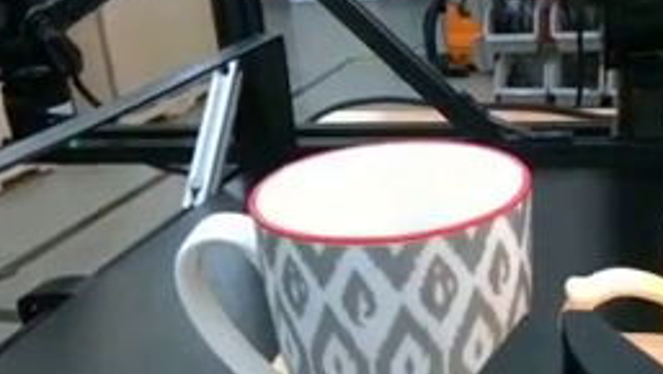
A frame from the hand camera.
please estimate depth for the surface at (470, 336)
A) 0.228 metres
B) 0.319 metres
A) 0.228 metres

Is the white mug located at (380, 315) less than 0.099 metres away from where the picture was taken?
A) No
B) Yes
A) No

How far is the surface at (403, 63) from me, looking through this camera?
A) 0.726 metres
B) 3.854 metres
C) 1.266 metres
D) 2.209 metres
A) 0.726 metres

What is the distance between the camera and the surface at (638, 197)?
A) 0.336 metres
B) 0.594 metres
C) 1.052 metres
B) 0.594 metres

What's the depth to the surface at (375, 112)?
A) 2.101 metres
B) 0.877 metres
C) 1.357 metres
B) 0.877 metres

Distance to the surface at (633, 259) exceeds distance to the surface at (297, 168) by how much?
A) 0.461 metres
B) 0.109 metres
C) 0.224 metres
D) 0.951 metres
C) 0.224 metres

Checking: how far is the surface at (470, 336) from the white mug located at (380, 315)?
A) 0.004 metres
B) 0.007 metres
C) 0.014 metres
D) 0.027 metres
D) 0.027 metres

